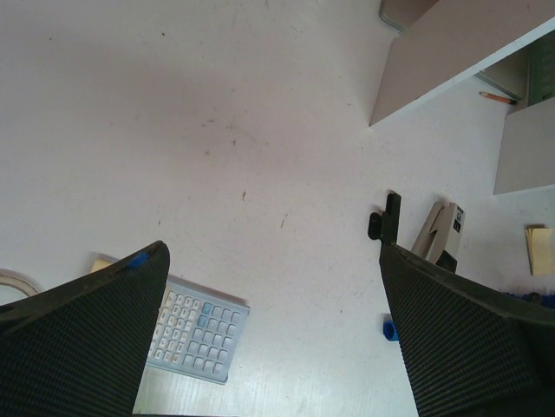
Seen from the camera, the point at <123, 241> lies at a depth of 0.342m.
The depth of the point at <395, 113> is 0.421m.
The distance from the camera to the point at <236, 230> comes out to 0.384m.
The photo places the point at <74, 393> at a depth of 0.080m.
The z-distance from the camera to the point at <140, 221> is 0.350m.
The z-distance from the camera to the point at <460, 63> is 0.333m.
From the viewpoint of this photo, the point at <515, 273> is 0.532m away.
